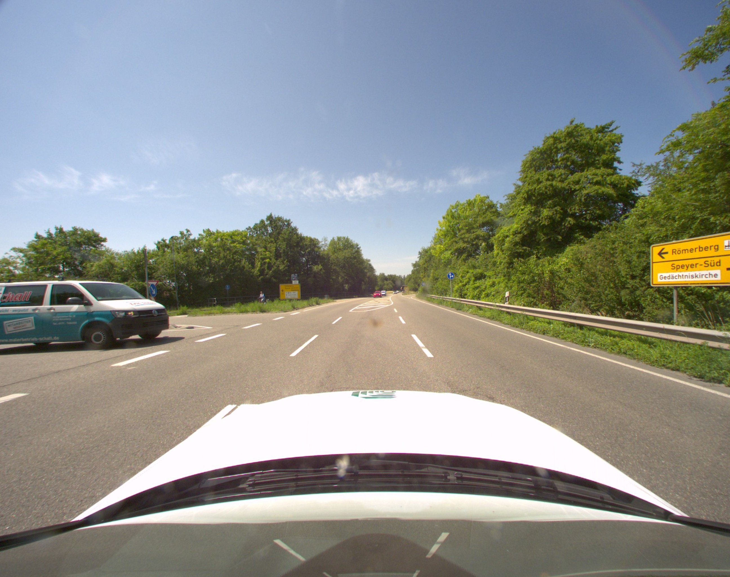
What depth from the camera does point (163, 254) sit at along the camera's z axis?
32705 mm

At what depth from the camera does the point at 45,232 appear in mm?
30825

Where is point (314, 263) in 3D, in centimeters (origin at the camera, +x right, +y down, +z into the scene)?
(-1169, -487, 5735)

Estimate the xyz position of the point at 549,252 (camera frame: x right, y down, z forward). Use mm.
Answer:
(10304, -1924, 15700)

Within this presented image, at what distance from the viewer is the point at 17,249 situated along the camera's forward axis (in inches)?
1047

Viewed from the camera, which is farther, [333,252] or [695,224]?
[333,252]

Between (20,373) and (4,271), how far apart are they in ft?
118

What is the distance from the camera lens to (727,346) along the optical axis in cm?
418

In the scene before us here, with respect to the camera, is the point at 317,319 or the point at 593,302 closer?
the point at 593,302

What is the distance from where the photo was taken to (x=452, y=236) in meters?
34.5

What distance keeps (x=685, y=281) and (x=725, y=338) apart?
2338 mm

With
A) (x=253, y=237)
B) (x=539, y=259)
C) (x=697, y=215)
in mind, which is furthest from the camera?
(x=253, y=237)

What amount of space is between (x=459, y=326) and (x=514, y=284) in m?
6.30

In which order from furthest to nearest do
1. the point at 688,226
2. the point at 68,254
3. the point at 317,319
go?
the point at 68,254 > the point at 317,319 > the point at 688,226

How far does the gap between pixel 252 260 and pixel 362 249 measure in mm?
35004

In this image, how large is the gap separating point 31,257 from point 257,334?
3514 cm

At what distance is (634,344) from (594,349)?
0.75m

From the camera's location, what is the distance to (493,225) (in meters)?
29.6

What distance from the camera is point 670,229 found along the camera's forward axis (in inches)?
299

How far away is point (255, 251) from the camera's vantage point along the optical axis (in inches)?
1690

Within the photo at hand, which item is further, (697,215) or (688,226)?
(688,226)

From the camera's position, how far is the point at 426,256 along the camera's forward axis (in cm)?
5503

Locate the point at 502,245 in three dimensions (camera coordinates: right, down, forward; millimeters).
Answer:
(8820, -2718, 18259)
